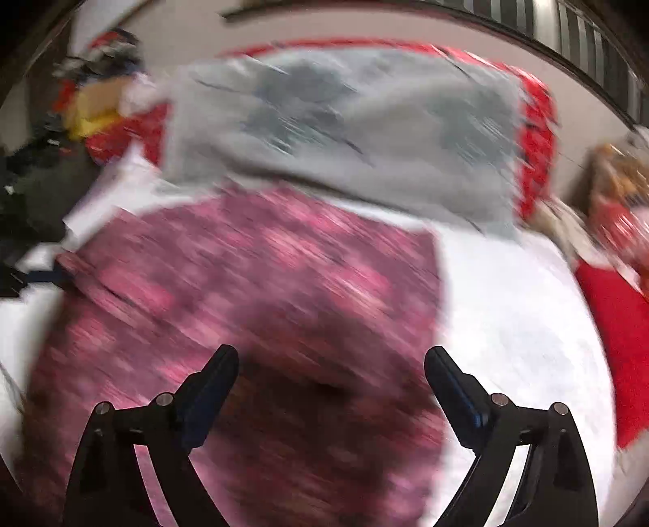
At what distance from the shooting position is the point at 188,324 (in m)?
0.173

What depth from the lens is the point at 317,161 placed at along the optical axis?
1.024 feet

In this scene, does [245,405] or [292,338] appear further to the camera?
[292,338]

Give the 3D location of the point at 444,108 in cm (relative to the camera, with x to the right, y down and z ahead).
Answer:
(15.3, -22.3, 24.7)

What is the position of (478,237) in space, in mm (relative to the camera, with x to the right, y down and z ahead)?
(211, -57, 304)

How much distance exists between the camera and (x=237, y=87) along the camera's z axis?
0.291m

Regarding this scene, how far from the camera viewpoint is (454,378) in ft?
0.268

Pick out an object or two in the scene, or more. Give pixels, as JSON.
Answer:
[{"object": "red patterned cushion", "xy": [535, 154]}]

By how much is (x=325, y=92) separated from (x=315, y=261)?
242 millimetres

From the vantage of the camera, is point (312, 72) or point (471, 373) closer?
point (471, 373)

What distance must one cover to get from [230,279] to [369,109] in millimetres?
269

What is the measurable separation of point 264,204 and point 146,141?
0.547 metres

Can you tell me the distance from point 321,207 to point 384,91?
0.617 feet

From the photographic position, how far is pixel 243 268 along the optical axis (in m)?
0.228

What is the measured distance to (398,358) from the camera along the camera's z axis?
6.70 inches

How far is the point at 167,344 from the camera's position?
6.20 inches

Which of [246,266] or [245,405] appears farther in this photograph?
[246,266]

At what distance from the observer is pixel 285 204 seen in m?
0.290
